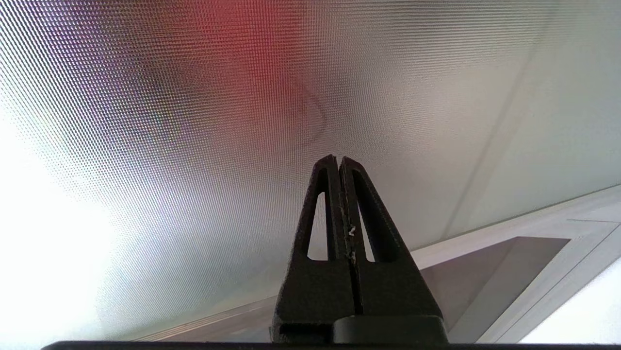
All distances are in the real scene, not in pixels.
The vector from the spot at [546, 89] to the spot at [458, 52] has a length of 9 cm.
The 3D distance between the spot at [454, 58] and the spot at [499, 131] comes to 9 cm.
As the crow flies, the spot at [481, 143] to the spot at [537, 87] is 6 cm.
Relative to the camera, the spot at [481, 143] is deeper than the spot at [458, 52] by 6 cm.
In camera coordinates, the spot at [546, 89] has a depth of 26 cm.
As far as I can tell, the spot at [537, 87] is 26 cm from the camera.
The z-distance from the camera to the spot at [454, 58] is 24 cm.
